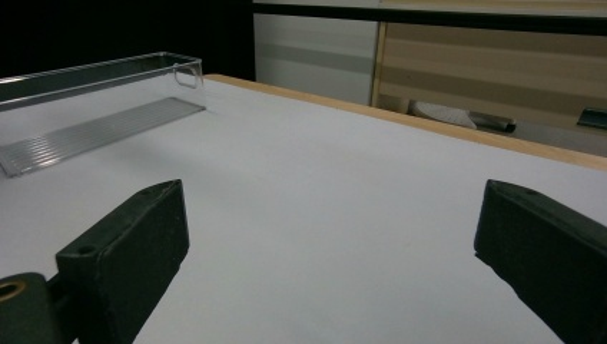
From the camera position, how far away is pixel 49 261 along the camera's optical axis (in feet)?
0.711

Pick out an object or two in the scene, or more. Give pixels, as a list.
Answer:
- clear tray (92,93)

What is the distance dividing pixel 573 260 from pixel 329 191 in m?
0.229

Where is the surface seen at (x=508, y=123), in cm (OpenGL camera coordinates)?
(124.7, 28.9, -187.2)

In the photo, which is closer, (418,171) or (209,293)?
(209,293)

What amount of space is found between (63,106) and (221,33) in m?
1.336

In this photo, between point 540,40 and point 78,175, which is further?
point 540,40

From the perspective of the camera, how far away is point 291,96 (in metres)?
0.595

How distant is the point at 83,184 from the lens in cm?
30.2

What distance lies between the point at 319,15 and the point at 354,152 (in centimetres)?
102.6

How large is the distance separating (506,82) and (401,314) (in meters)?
1.347

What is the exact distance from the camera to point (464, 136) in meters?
0.448

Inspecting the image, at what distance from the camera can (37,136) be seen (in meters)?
0.324

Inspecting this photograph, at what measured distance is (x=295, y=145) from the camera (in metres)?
0.374

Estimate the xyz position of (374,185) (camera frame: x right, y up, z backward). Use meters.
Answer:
(0.069, -0.014, -0.302)

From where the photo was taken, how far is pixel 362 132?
0.407 m

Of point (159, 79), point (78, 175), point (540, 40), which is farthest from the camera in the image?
point (540, 40)

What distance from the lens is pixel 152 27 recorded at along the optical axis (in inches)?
48.20
